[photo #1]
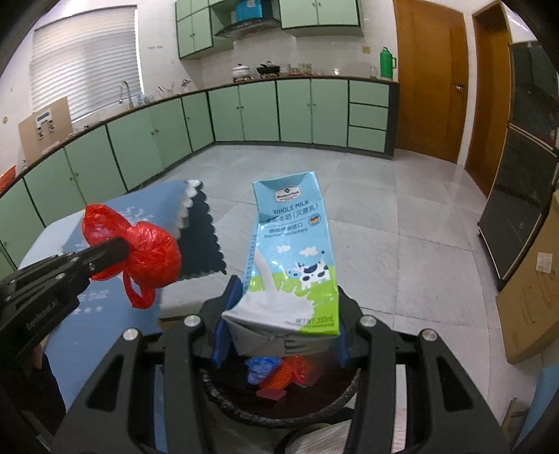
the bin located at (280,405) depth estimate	36.0 centimeters
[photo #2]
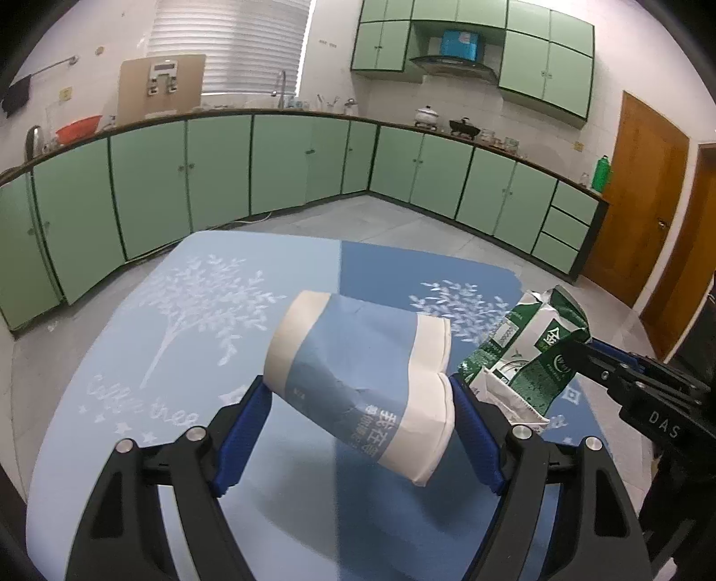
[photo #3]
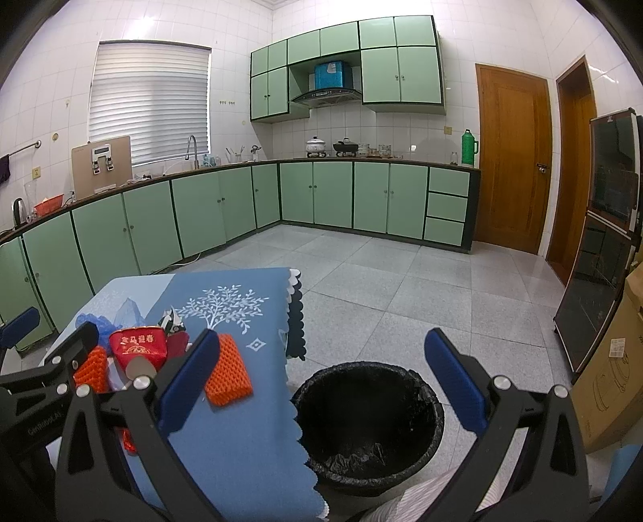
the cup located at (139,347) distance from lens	26.5 centimeters
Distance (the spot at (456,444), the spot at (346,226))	219.3 centimeters
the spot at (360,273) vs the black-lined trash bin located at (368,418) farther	The spot at (360,273)
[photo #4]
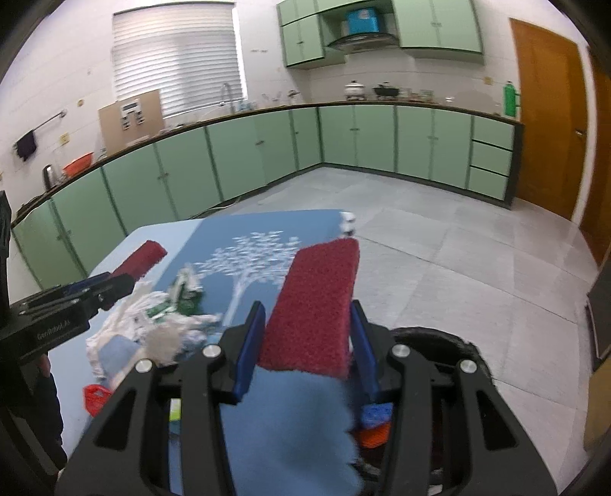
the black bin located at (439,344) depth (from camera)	41.4 centimeters
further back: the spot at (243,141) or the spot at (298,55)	The spot at (298,55)
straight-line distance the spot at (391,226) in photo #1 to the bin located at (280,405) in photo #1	100.0 centimeters
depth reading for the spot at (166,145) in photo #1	183.3 centimeters
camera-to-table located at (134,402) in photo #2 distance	16.1 centimeters
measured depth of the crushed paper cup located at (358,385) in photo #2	9.4 centimeters
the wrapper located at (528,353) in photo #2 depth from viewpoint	16.1 centimeters
